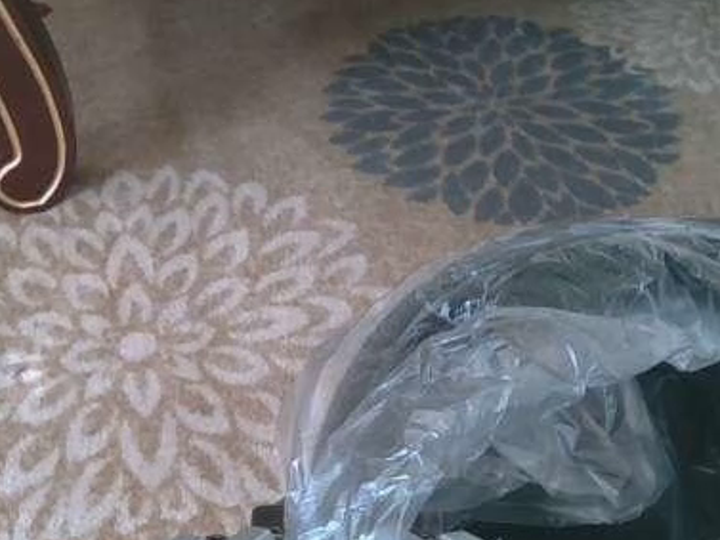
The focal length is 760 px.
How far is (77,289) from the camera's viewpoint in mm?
644

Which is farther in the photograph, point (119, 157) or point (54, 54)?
point (119, 157)

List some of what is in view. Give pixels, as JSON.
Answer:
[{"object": "plastic bag", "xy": [518, 376]}]

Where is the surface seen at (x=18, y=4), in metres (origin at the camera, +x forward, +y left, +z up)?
(0.590, 0.271, 0.211)

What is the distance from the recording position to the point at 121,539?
0.49 metres

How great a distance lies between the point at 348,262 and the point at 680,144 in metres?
0.39

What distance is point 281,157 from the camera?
2.577ft

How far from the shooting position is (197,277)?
0.66 meters

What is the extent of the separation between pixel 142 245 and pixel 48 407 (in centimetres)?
18.7

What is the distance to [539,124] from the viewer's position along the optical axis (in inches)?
33.24

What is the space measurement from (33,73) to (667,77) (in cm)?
68.4

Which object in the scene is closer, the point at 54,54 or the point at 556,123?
the point at 54,54

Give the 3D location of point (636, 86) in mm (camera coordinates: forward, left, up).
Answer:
(899, -303, 201)

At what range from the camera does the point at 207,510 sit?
510 millimetres

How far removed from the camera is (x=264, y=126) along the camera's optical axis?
81.7 centimetres

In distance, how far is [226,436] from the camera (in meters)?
0.55

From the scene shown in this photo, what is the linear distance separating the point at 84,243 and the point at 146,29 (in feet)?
1.24

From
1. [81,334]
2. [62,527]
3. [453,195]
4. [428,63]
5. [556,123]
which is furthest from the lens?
[428,63]
